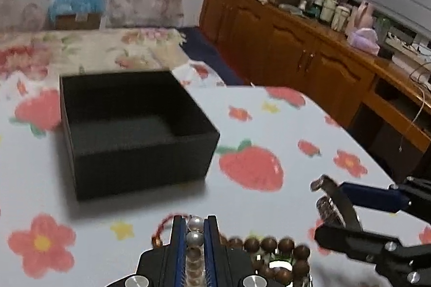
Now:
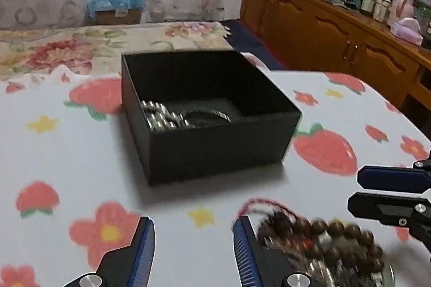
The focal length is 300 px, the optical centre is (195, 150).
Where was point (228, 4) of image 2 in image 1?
[188, 10]
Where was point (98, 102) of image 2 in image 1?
[39, 118]
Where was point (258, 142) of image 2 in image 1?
[176, 162]
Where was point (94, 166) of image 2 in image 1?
[31, 182]
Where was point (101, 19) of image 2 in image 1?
[61, 23]
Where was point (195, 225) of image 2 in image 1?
[116, 237]
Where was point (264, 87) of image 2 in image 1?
[190, 107]
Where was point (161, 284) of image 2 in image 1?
out of view
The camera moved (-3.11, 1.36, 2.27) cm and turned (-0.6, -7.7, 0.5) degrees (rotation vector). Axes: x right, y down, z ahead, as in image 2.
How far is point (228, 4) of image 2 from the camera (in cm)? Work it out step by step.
In image 1: (188, 10)
Lens distortion: too large to triangulate
Depth by eye ≈ 214.8 cm
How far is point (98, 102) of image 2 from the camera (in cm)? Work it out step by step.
In image 1: (39, 118)
Lens distortion: too large to triangulate
Depth by eye ≈ 30.9 cm
